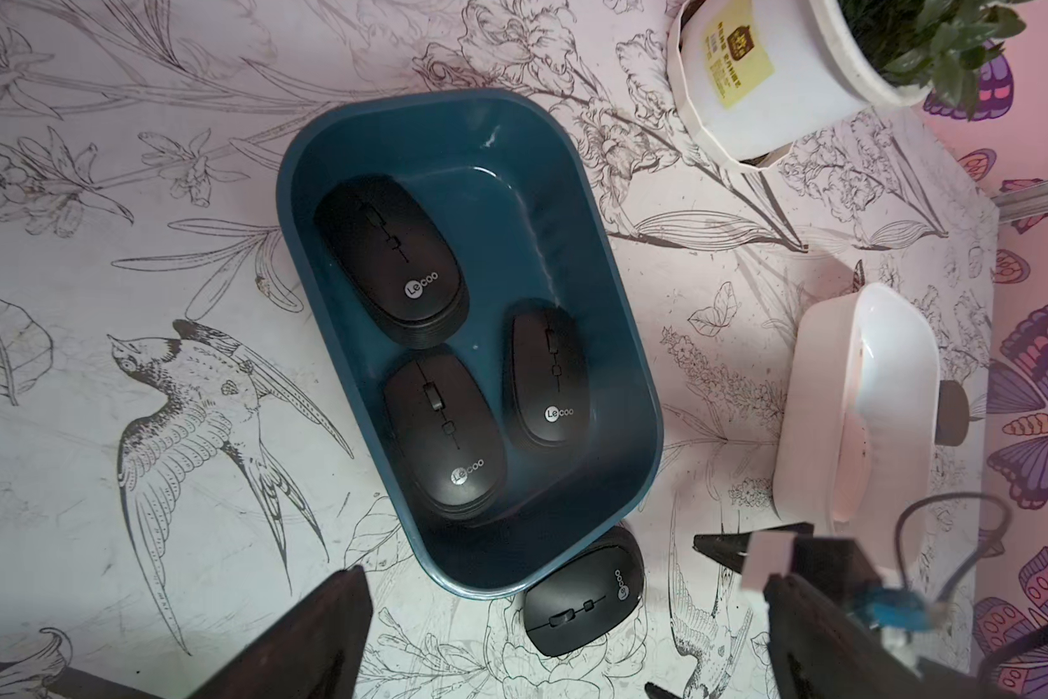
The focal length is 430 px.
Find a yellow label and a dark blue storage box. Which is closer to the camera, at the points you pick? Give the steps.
Yellow label: pixel (739, 67), depth ≈ 32.8 cm
Dark blue storage box: pixel (485, 160), depth ≈ 29.1 cm
Depths: 29.1 < 32.8
Closer to the camera: dark blue storage box
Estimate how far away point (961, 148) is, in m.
0.664
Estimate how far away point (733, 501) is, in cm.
39.4
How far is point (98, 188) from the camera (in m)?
0.209
